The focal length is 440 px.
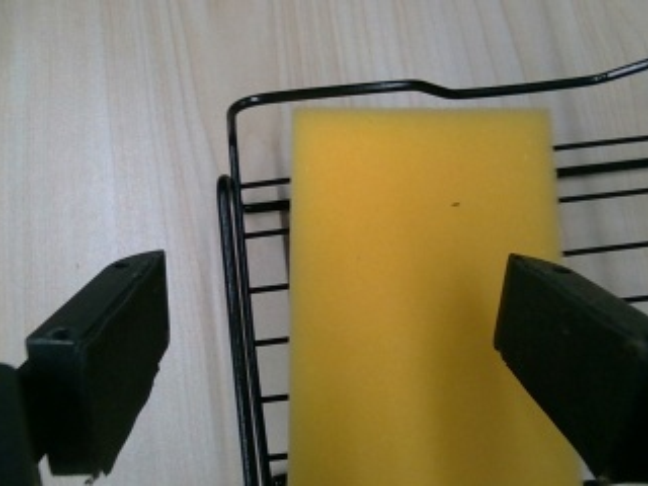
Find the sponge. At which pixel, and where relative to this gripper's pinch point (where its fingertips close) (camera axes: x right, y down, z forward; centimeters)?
(422, 304), offset (2.5, 0.9, 0.2)

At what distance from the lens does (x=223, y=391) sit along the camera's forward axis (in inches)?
6.73

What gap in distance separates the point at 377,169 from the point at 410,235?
20 mm

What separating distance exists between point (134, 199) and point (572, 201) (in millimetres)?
183

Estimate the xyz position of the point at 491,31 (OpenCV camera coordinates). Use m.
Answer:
(0.074, -0.094, 0.201)

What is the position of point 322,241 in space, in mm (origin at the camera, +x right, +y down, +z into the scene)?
(0, 0, 117)

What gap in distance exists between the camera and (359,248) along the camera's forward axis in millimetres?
116

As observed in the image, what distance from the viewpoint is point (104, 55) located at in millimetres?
190

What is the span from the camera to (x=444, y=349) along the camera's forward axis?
0.374ft

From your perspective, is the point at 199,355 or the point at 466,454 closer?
the point at 466,454

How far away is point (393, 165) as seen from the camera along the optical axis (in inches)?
4.73

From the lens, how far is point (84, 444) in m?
0.062

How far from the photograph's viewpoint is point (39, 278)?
0.173 meters

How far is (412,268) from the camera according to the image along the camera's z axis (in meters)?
0.116

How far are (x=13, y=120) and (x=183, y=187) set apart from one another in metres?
0.083

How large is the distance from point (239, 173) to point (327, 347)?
9.6 centimetres

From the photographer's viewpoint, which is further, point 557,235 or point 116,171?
point 116,171

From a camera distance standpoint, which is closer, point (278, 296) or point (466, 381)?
point (466, 381)
